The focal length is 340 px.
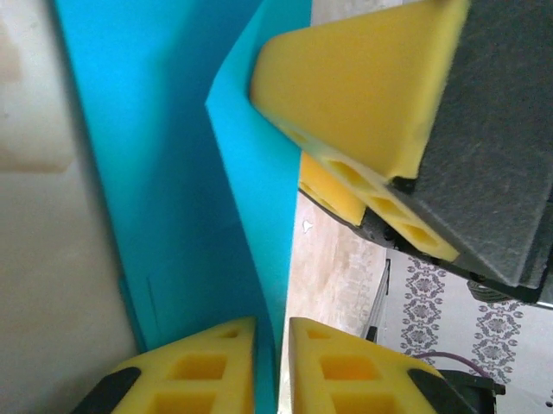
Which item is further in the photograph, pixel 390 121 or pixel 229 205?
pixel 229 205

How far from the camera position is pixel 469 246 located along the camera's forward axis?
64 mm

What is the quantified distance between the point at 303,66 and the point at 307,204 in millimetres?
116

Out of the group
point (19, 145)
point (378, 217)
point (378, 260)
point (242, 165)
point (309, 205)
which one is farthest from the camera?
point (378, 260)

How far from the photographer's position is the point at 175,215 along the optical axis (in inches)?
3.09

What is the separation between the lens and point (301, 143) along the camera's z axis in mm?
74

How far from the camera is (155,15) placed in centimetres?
6.6

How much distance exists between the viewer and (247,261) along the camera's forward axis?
9.4cm

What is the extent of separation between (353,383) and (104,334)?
0.164ft

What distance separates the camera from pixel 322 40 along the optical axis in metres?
0.065

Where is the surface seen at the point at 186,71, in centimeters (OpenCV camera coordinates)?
(-1.9, -3.1, 7.5)

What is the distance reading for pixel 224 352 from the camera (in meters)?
0.071

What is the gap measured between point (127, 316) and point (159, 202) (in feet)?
0.086

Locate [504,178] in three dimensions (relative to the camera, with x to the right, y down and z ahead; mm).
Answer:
(44, -6, 64)

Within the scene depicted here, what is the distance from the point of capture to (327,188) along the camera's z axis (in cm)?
11.7

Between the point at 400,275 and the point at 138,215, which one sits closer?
the point at 138,215

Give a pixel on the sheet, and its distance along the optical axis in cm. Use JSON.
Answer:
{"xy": [173, 172], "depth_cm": 7.7}
